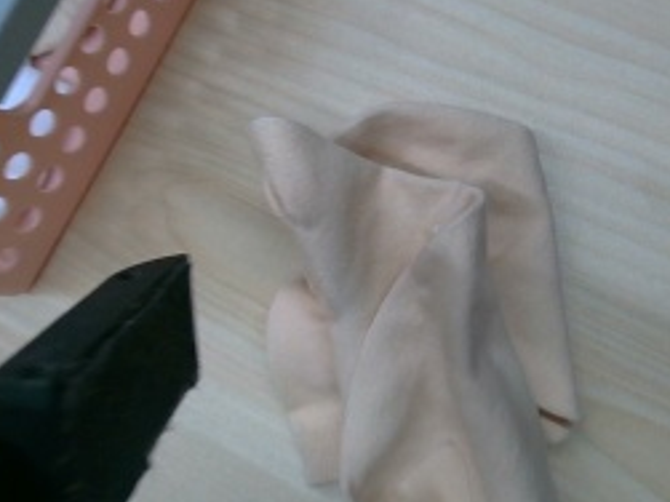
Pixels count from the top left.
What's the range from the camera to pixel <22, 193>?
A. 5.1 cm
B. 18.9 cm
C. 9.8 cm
B. 18.9 cm
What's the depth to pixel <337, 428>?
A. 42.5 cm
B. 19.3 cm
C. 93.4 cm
B. 19.3 cm
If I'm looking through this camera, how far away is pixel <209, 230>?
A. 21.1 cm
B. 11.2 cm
A. 21.1 cm
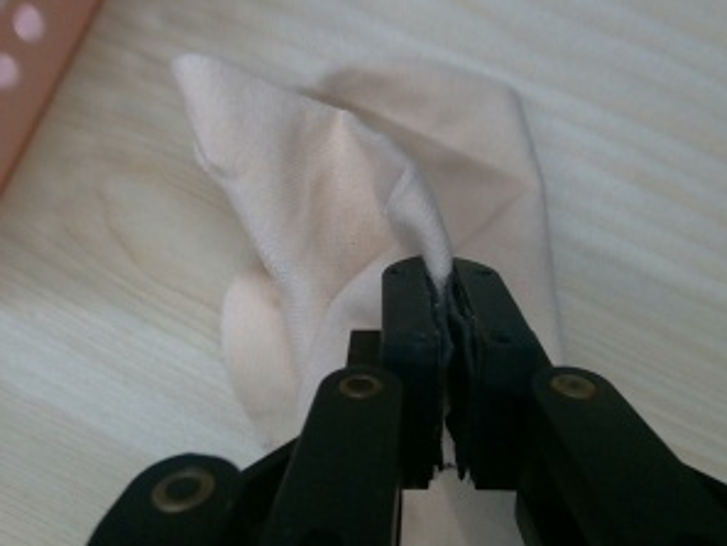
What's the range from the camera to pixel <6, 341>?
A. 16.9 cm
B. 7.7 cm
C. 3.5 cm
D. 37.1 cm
A. 16.9 cm
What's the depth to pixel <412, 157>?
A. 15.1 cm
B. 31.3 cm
A. 15.1 cm
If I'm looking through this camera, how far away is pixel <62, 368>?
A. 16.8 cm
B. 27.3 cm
A. 16.8 cm
